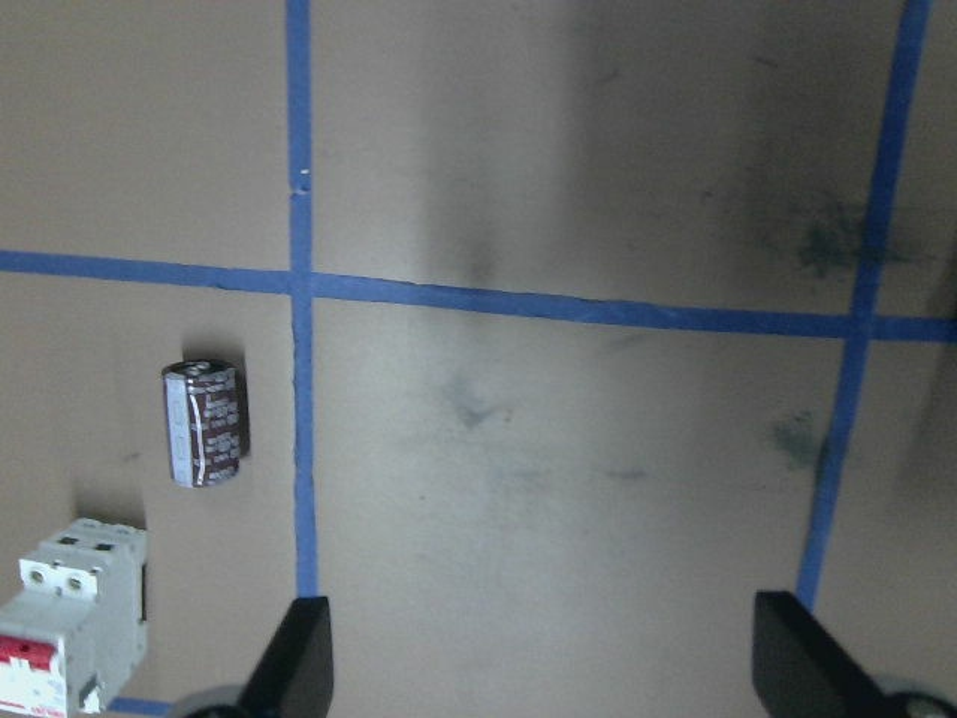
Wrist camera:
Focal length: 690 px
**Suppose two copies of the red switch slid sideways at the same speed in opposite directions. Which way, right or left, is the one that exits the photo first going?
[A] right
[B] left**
[B]

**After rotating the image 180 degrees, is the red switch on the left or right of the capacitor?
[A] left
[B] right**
[B]

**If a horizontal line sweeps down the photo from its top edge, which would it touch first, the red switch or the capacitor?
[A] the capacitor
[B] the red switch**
[A]

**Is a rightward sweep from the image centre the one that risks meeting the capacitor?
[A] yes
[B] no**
[B]

